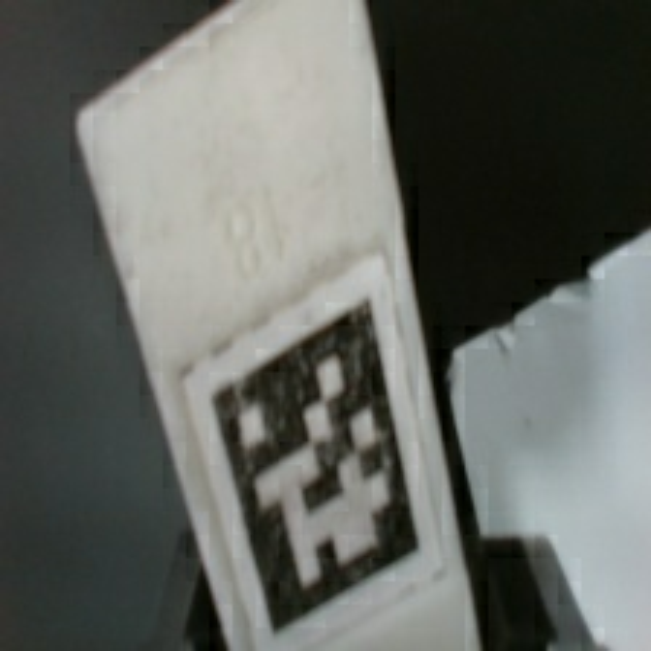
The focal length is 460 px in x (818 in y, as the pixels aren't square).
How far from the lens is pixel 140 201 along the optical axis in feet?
0.200

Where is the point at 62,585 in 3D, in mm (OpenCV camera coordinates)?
(-71, 40, 122)

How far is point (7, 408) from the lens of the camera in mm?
114

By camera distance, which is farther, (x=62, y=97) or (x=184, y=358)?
(x=62, y=97)

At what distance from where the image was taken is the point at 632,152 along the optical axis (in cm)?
8.9

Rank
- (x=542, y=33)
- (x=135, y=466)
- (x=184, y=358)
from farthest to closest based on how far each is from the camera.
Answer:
(x=135, y=466) > (x=542, y=33) > (x=184, y=358)

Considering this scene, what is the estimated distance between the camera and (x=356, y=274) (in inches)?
2.46

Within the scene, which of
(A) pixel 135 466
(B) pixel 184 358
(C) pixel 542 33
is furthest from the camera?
(A) pixel 135 466

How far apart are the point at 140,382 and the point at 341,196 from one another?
0.225 ft

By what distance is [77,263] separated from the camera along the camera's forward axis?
0.344 feet

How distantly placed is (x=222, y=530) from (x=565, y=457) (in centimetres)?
7.5

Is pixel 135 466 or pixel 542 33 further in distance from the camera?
pixel 135 466

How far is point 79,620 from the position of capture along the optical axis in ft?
0.406

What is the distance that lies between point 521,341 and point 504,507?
2.3 cm

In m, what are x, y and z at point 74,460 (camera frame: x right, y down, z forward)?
(-0.064, 0.020, 0.115)

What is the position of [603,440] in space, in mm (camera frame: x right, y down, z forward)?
(59, 15, 99)

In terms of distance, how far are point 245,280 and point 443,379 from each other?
0.177ft

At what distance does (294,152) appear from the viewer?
6.0 cm

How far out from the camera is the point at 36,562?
12.2 centimetres

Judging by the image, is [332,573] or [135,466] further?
[135,466]

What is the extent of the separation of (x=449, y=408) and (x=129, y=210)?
7.0 cm

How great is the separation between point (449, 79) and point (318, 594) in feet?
0.194

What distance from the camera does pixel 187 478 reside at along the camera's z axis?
0.217 feet
